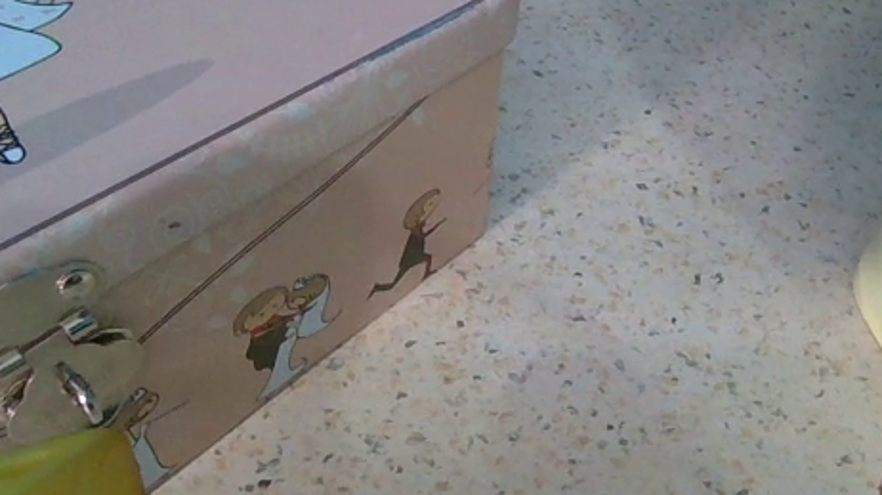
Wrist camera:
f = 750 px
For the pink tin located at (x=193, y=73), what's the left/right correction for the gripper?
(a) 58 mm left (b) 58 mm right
a
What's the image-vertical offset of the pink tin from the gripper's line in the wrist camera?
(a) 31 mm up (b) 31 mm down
a
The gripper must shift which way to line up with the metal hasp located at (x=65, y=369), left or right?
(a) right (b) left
b
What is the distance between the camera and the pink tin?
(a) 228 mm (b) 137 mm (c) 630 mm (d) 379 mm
b
